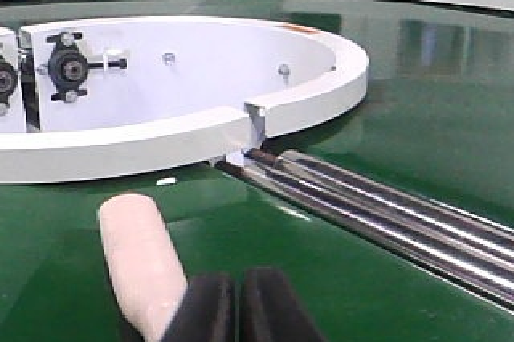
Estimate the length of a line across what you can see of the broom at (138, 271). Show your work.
Physical span ≈ 3.8 cm
Edges: (111, 282), (177, 257)
Span in pixels = √((177 - 111)² + (282 - 257)²) = 71 px
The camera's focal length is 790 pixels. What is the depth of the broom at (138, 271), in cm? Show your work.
Depth = focal length · physical span / span in pixels = 790 · 3.8 / 71 = 42.3 cm
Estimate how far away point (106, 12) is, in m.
1.536
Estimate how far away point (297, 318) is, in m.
0.098
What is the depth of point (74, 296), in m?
0.509
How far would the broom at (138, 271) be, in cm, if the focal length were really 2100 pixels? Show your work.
Depth = focal length · physical span / span in pixels = 2100 · 3.8 / 71 = 112.4 cm
